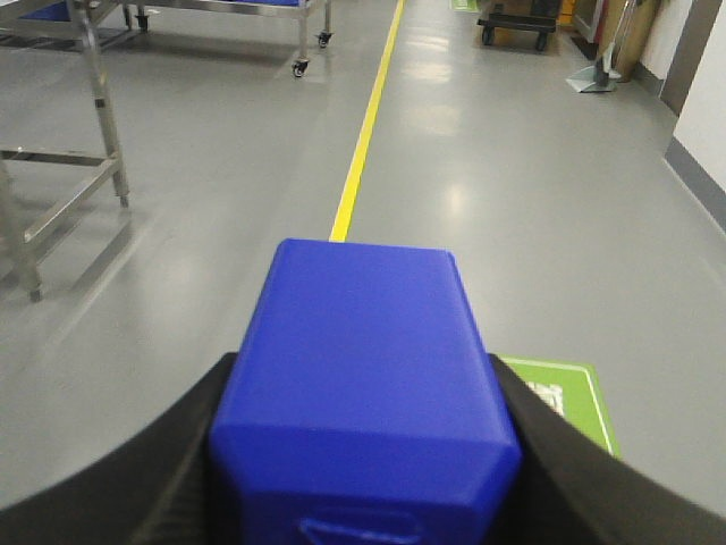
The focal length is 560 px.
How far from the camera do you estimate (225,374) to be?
10.9cm

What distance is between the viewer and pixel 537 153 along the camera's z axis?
2.691 metres

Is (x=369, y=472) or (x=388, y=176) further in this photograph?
(x=388, y=176)

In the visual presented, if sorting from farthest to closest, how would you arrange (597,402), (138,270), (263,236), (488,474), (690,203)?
(690,203), (263,236), (138,270), (597,402), (488,474)

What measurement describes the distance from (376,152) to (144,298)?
1.319 meters

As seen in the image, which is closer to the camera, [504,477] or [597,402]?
[504,477]

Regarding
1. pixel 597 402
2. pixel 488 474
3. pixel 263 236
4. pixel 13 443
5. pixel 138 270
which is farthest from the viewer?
pixel 263 236

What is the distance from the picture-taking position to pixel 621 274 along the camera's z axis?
190.4cm

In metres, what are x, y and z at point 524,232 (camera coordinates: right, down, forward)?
(0.601, -0.080, 2.092)

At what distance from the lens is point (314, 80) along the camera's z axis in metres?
3.432

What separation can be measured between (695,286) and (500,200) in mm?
756

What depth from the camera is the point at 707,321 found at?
172.0 cm

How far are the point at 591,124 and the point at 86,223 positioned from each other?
250.6cm

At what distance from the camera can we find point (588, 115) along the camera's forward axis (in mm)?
3167

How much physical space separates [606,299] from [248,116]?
195.0 cm

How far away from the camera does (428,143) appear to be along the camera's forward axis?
272.6 cm

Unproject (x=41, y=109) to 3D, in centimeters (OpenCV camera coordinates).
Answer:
(-162.1, -72.8, 285.6)

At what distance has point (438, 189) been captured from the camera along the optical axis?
234.5 centimetres

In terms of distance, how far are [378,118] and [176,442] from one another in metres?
2.985

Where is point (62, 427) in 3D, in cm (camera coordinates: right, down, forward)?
(-68.1, 39.5, 128.5)

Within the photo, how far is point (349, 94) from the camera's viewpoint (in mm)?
3251

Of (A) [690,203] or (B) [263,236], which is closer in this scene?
(B) [263,236]

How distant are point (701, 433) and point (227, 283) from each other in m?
1.341
